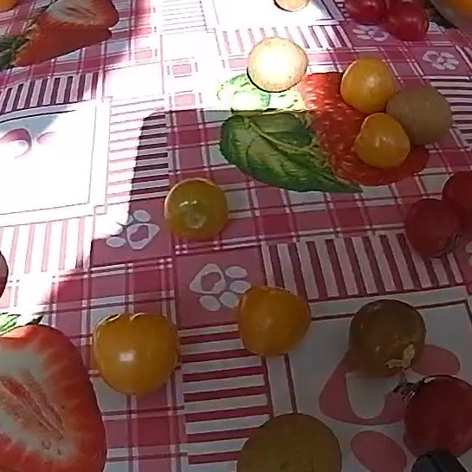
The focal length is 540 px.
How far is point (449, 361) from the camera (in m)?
0.149
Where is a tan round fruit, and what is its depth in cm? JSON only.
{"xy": [292, 457], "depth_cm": 12.0}
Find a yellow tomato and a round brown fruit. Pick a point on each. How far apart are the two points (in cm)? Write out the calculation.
Yellow tomato: pixel (138, 345), depth ≈ 14.1 cm
Round brown fruit: pixel (277, 63), depth ≈ 20.8 cm
Offset in the image plane ≈ 12.3 cm
Depth offset = 20.8 - 14.1 = 6.7 cm
Straight-line distance = sqrt(offset in the image plane^2 + depth offset^2) = sqrt(12.3^2 + 6.7^2) = 14.0 cm
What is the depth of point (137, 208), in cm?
19.5
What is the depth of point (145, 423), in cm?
15.1
